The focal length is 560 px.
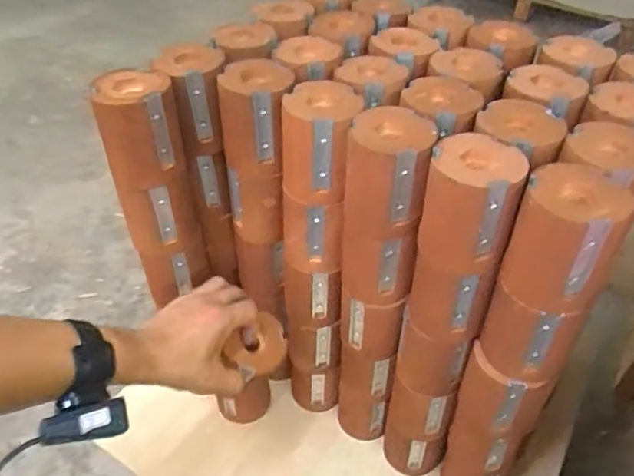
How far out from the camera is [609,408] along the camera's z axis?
122.2 cm

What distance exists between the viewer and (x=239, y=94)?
1.780 feet

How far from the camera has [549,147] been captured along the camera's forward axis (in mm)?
476

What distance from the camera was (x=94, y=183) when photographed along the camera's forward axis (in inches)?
69.96

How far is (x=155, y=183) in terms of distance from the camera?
58.1cm

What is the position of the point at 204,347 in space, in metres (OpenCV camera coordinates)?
(-0.112, 0.109, 0.554)

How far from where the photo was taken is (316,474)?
2.486 ft

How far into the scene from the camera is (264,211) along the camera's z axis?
0.63m

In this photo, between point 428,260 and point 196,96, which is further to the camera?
point 196,96

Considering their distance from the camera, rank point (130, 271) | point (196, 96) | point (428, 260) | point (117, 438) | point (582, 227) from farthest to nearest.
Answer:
point (130, 271), point (117, 438), point (196, 96), point (428, 260), point (582, 227)

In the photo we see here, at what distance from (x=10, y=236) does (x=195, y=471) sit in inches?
44.22

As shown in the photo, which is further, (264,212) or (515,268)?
(264,212)

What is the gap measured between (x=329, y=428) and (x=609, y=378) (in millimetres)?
767

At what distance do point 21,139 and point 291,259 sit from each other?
1.63 m

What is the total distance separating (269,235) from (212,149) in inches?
4.60

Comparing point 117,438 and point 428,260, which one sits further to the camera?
point 117,438

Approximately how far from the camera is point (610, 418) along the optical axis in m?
1.21

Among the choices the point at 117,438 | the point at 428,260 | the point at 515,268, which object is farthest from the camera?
the point at 117,438

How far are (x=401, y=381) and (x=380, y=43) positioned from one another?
1.248 ft

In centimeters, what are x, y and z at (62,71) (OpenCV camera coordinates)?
(-97.2, -63.8, 213.1)

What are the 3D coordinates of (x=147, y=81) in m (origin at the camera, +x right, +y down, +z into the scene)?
(-0.167, -0.154, 0.549)

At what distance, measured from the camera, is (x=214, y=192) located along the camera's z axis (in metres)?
0.68

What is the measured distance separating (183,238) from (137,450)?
32.8 cm
